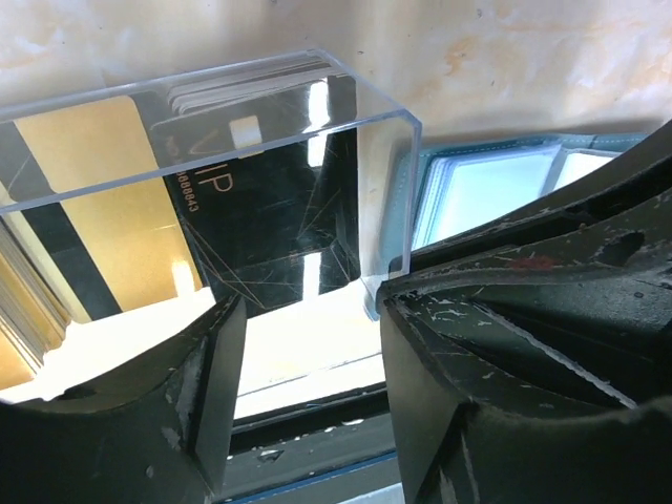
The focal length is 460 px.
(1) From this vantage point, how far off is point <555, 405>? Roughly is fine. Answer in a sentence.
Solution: The camera depth at point <555, 405> is 7 centimetres.
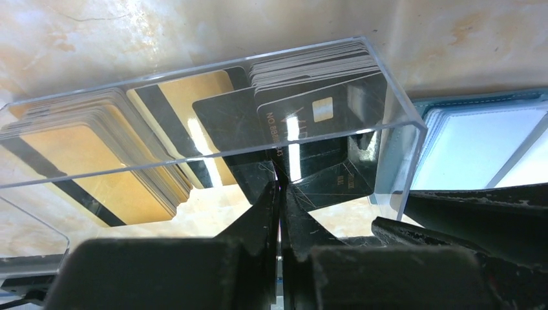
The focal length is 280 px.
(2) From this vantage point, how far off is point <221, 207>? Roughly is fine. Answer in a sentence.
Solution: The camera depth at point <221, 207> is 23 centimetres.
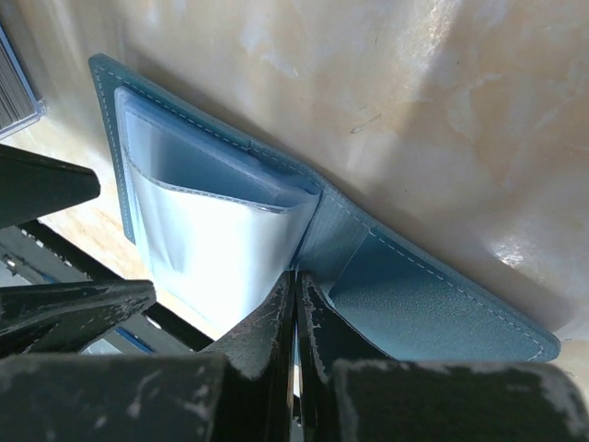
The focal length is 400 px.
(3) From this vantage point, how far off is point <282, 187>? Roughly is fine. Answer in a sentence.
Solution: The camera depth at point <282, 187> is 11 centimetres.
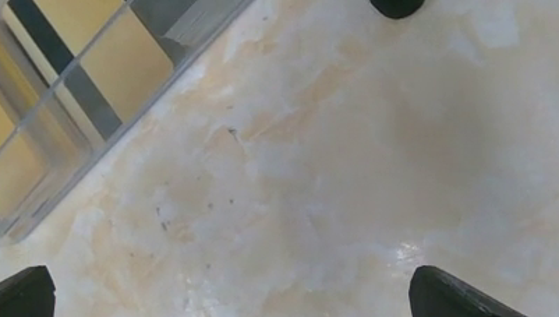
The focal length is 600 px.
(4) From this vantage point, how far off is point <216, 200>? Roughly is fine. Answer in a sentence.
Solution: The camera depth at point <216, 200> is 25 centimetres.
